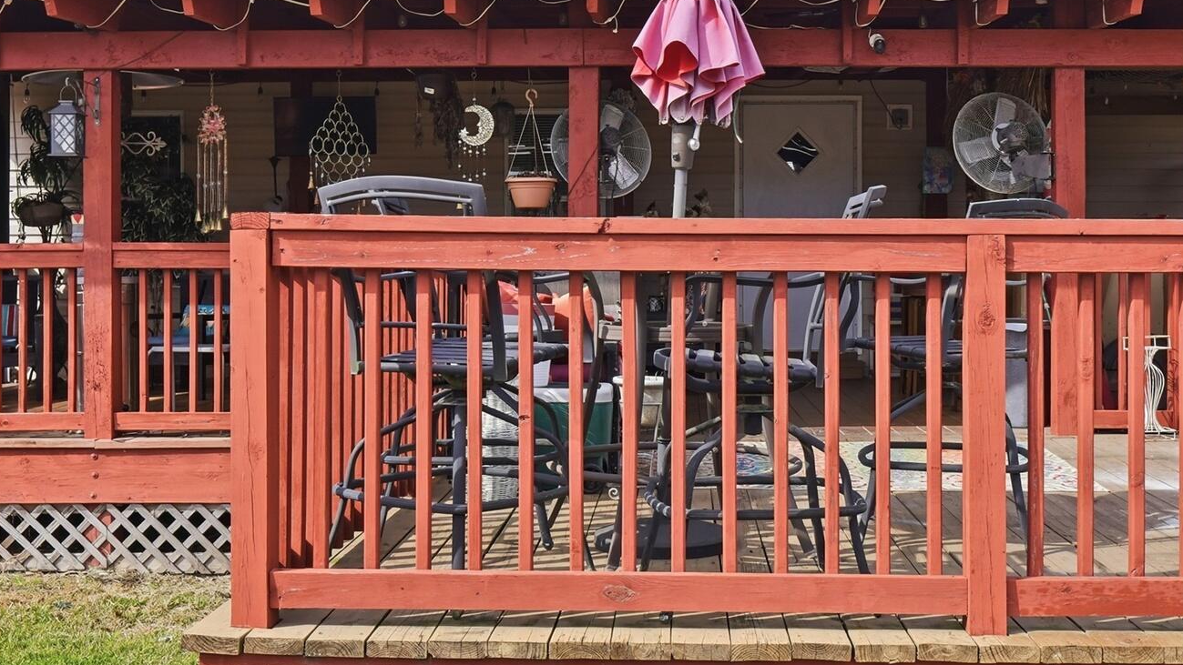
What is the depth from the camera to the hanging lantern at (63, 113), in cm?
666.0
